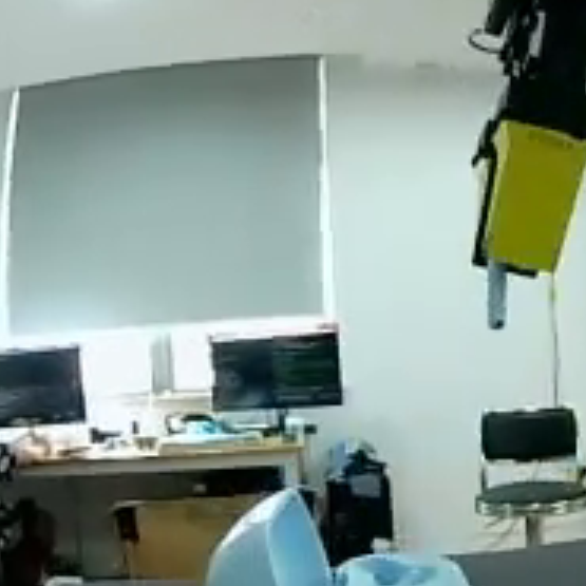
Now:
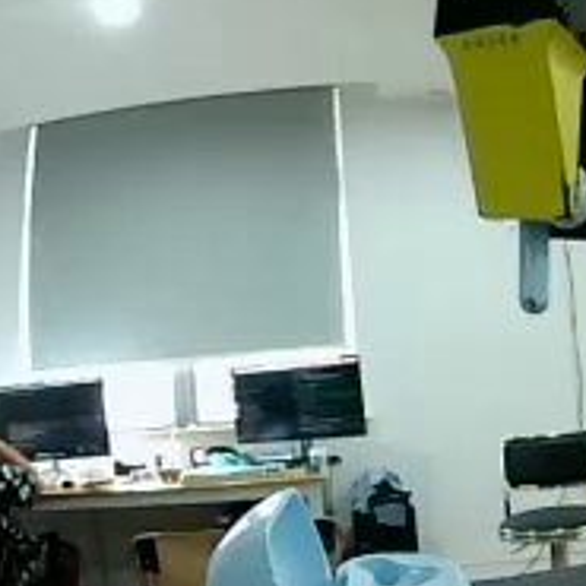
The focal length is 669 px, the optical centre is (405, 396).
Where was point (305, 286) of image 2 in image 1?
[284, 256]
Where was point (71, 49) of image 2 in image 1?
[57, 13]
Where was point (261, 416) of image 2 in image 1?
[238, 384]
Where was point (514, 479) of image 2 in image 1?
[491, 453]
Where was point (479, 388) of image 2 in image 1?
[455, 359]
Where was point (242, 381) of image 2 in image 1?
[219, 349]
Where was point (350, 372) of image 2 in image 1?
[327, 342]
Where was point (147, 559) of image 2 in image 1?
[125, 527]
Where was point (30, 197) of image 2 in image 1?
[10, 162]
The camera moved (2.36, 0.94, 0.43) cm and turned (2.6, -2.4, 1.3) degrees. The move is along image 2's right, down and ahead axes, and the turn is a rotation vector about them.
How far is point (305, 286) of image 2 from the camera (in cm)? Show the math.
In image 1: (284, 256)
Lens distortion: small
Without the rotation = (284, 256) rotated by (-2.6, 2.4, -1.3) degrees = (311, 291)
Disparity in x = 311 - 305 = 6 px, too small to triangulate
Depth: about 290.7 cm
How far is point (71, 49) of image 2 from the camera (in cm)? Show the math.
In image 1: (57, 13)
Lens distortion: too large to triangulate
Depth: about 218.4 cm
